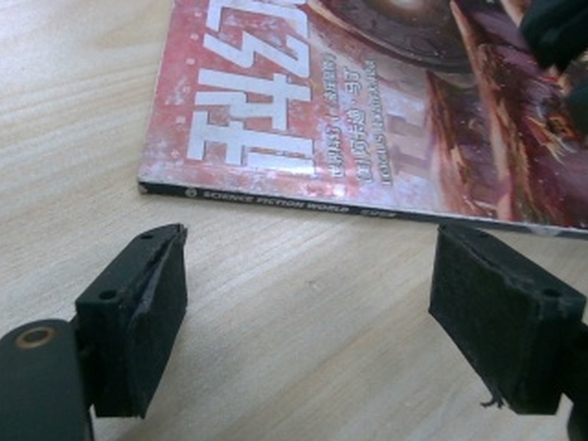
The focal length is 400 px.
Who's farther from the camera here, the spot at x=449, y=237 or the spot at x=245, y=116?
the spot at x=245, y=116
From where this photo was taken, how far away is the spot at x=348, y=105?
approx. 14.8 centimeters
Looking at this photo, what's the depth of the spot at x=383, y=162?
approx. 14.0 centimeters
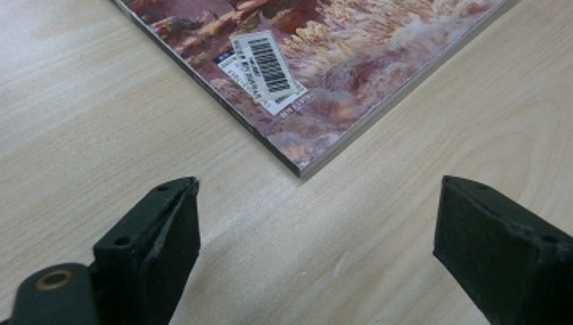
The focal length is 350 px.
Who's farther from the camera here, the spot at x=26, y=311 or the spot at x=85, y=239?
the spot at x=85, y=239
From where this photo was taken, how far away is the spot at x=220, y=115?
approx. 14.5 centimeters
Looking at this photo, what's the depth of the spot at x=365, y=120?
approx. 14.3 centimeters
